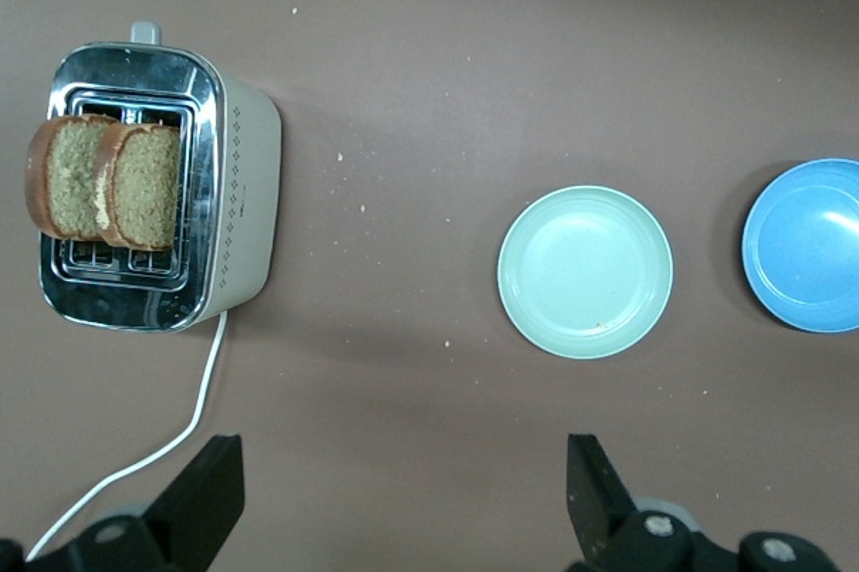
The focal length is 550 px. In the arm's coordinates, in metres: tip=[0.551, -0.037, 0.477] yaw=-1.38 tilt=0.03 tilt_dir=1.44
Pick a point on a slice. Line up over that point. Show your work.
Slice: at (135, 166)
Going straight down, the gripper lands at: (447, 258)
Offset right in the picture ≈ -0.247 m
Offset up in the picture ≈ 0.102 m
Picture right, in the arm's axes = (cos(yaw), sin(yaw)) = (cos(-1.38), sin(-1.38)) = (0.190, -0.982)
Picture up, in the arm's axes = (-sin(yaw), cos(yaw)) = (0.982, 0.190)
Move = offset right * picture right + offset up * picture up = -0.247 * (0.190, -0.982) + 0.102 * (0.982, 0.190) = (0.053, 0.262) m
Target = tip + move = (0.551, -0.037) + (0.053, 0.262) = (0.604, 0.225) m
Distance to move = sqrt(0.053^2 + 0.262^2) = 0.267 m
Already lined up (within 0.02 m)? 0.267 >= 0.02, so no
